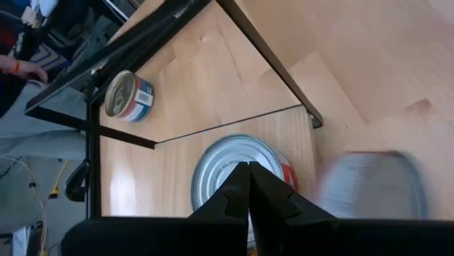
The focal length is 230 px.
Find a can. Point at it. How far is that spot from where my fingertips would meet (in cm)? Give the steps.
Where the fingertips would meet: at (250, 170), depth ≈ 11.0 cm
Can: at (130, 94), depth ≈ 36.9 cm
Ahead = object depth - fingertip depth = 36.9 - 11.0 = 25.9 cm
Right of the fingertips ≈ -17.0 cm
Down from the fingertips ≈ -7.7 cm
Straight-line distance = sqrt(ahead^2 + right^2 + down^2) = sqrt(25.9^2 + (-17.0)^2 + (-7.7)^2) = 31.9 cm
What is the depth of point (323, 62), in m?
0.241
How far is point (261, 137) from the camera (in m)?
0.210
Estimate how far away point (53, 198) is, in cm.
228.9
